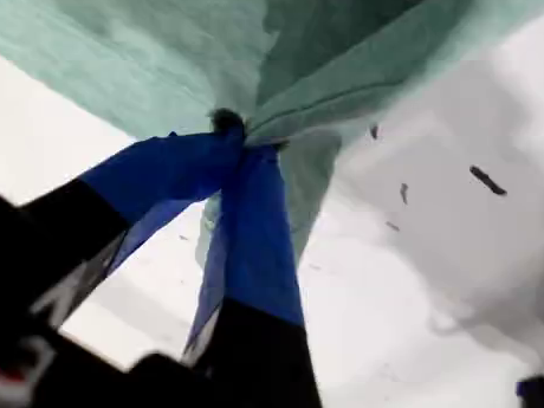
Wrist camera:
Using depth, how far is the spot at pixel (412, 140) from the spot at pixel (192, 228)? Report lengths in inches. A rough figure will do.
4 inches or so.

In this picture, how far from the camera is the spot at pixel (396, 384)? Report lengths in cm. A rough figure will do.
30 centimeters or so.

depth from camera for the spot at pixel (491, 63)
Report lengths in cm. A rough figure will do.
Somewhere near 16 centimeters.

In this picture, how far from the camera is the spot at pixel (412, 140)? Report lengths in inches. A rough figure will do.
I'd estimate 7 inches.

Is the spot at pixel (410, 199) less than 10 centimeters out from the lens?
No

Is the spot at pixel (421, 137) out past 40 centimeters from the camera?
No

